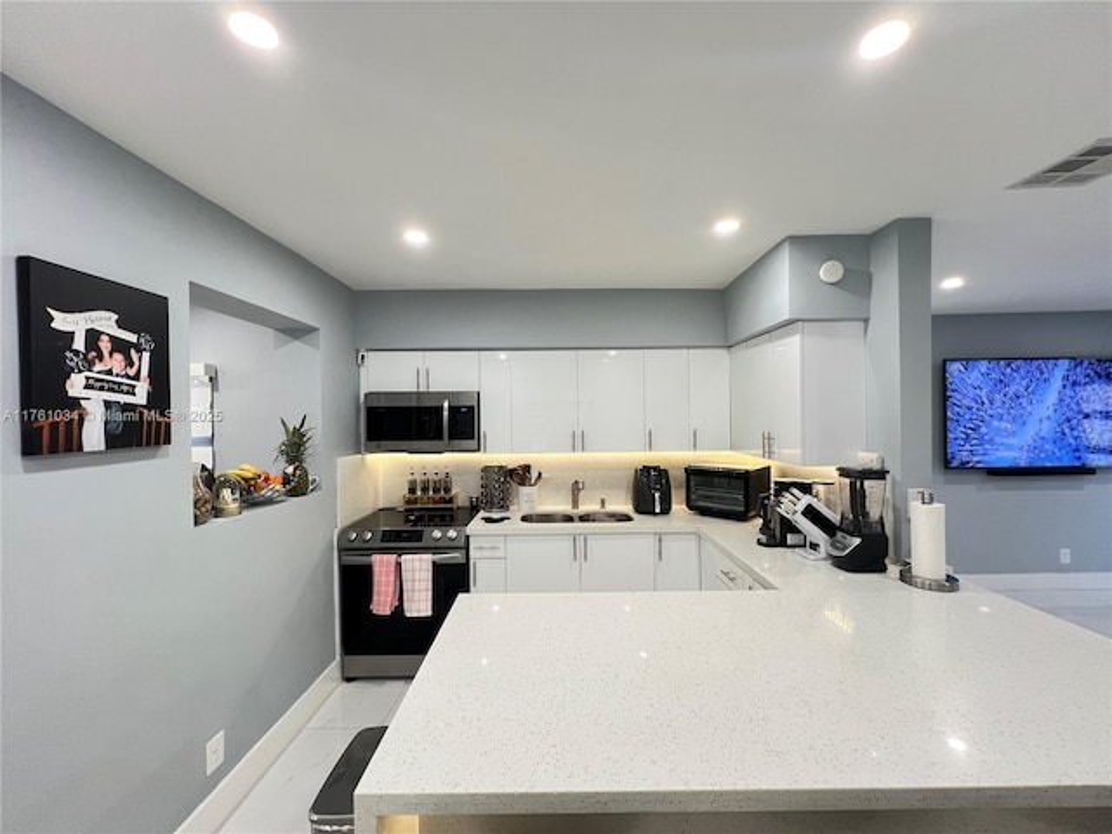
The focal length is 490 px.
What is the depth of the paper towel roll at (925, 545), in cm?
191.7
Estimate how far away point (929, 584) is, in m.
1.902
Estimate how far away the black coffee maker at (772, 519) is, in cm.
260.2
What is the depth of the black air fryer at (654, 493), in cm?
352.7
